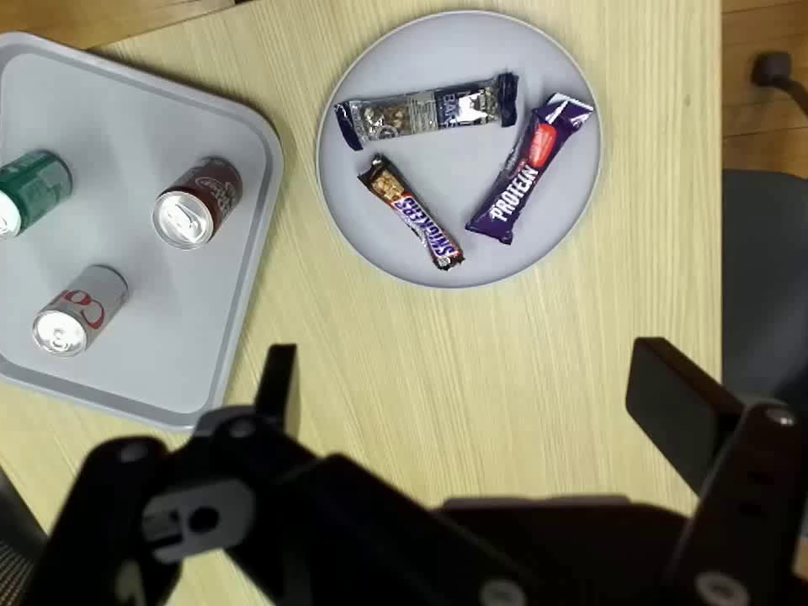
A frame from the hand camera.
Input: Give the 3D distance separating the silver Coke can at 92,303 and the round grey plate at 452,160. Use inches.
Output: ~14.9 in
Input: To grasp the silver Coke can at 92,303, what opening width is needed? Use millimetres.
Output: ~52 mm
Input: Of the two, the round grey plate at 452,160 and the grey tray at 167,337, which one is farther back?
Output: the grey tray
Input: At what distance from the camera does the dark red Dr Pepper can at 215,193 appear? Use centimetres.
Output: ~54.4 cm
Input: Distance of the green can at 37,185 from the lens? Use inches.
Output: ~22.5 in
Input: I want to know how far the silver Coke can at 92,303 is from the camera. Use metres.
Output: ~0.605 m
